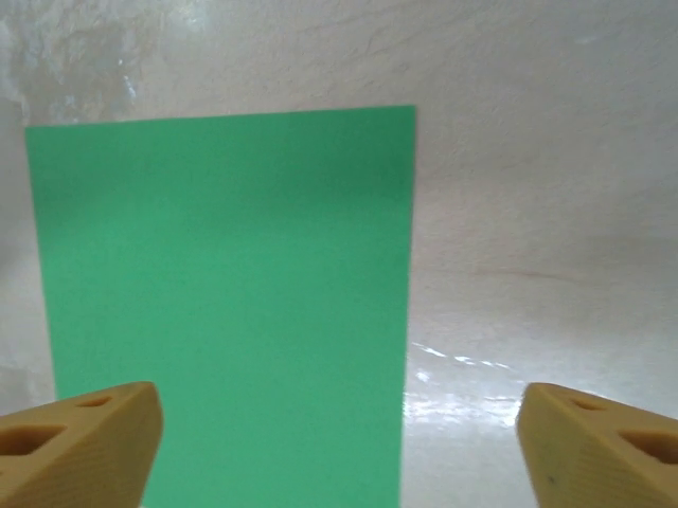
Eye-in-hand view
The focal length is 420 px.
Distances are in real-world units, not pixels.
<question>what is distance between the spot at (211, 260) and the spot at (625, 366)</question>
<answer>15.3 centimeters.</answer>
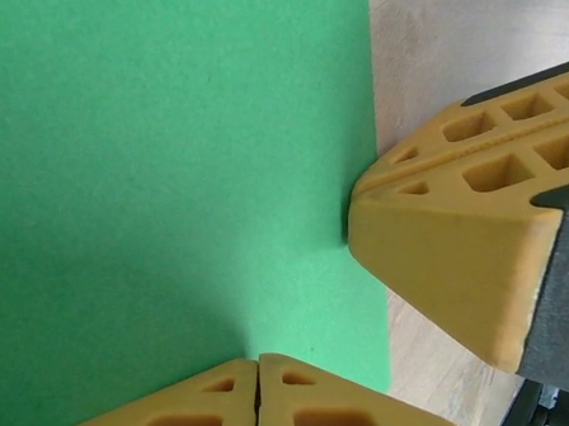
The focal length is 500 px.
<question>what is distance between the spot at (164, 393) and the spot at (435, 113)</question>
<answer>9.7 centimeters.</answer>
